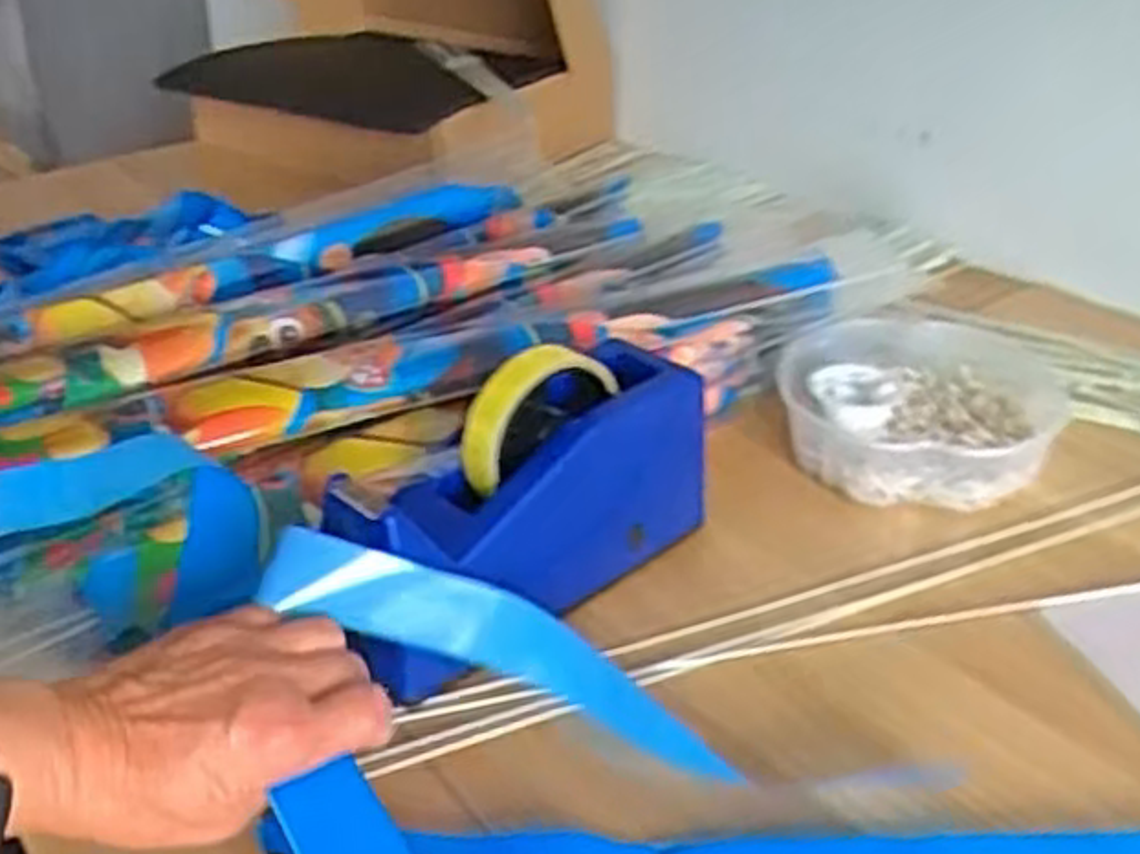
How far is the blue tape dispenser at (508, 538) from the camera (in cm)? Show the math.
Endpoints: (353, 642), (705, 449)
Actual size ≈ 19.0 cm
Apparent size = √((705 − 353)² + (642 − 449)²) = 401 px
Focal length ≈ 1200 px
Depth = focal length × actual size ÷ apparent size = 1200 × 19.0 ÷ 401 = 56.9 cm
